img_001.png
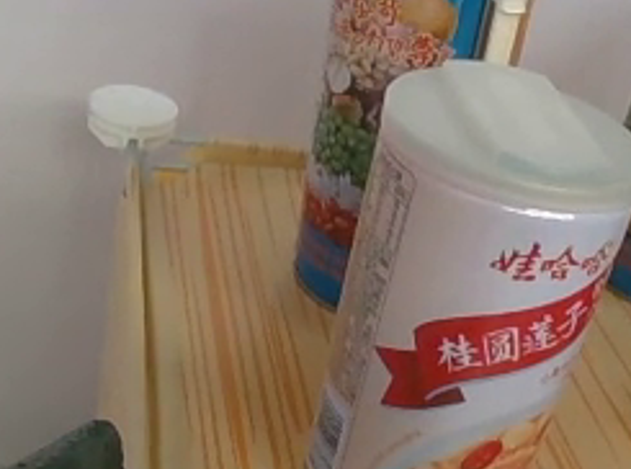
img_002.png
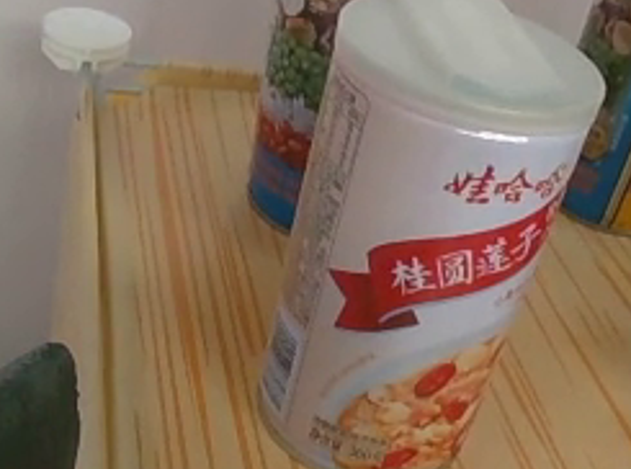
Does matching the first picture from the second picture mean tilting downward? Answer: No.
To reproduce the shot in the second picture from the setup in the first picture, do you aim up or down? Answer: Down.
